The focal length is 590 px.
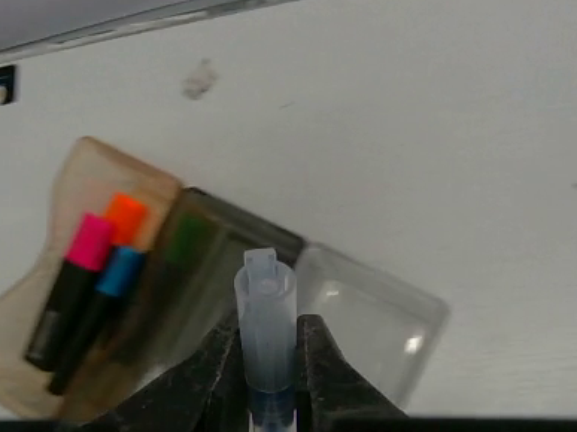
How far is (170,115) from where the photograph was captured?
43.1 centimetres

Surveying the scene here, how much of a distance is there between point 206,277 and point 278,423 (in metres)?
0.265

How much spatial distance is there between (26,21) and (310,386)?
478mm

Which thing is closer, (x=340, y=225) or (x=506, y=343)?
(x=506, y=343)

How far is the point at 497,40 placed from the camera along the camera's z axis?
1.278ft

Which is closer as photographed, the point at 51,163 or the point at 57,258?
the point at 57,258

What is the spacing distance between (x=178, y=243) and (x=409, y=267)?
0.147 m

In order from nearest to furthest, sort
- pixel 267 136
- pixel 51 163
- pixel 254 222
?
1. pixel 254 222
2. pixel 267 136
3. pixel 51 163

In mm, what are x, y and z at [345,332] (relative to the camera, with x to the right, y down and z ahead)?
(35, 72, 357)

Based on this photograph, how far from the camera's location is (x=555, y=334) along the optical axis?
32.8 cm

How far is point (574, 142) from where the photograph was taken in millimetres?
358

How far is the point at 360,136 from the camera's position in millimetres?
392

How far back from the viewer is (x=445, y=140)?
1.239 ft

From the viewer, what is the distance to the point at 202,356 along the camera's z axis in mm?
110

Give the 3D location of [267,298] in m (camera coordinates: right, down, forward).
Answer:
(-0.004, 0.016, 0.111)

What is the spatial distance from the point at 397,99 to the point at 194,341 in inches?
8.18

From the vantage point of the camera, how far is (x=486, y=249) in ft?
1.153

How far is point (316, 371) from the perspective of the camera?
0.100 meters

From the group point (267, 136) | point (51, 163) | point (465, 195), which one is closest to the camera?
point (465, 195)

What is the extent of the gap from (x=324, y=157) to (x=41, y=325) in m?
0.214

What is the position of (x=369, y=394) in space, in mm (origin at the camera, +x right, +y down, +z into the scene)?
(13, 28, 91)

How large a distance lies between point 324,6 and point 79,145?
197 mm

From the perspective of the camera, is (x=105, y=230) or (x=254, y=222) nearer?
(x=254, y=222)
